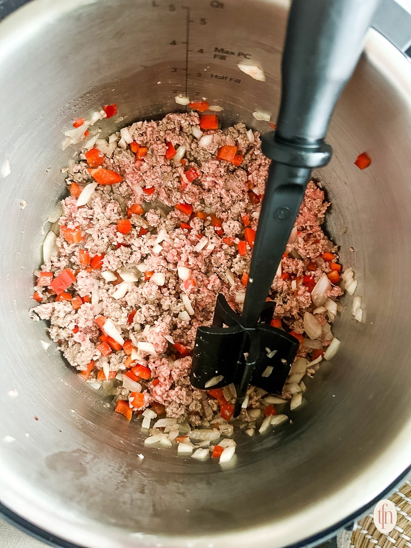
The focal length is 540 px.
Q: What is the length of the red pepper piece at column 104, row 176 at its widest or tallest, whichever is longer in cm?
A: 2.2 centimeters
Q: So how far away from us is the red pepper piece at column 104, row 176 in this picture in cm?
A: 32.6 centimeters
Q: Longest side of the onion piece at column 320, row 291 — how long in cm?
A: 2.0 centimeters
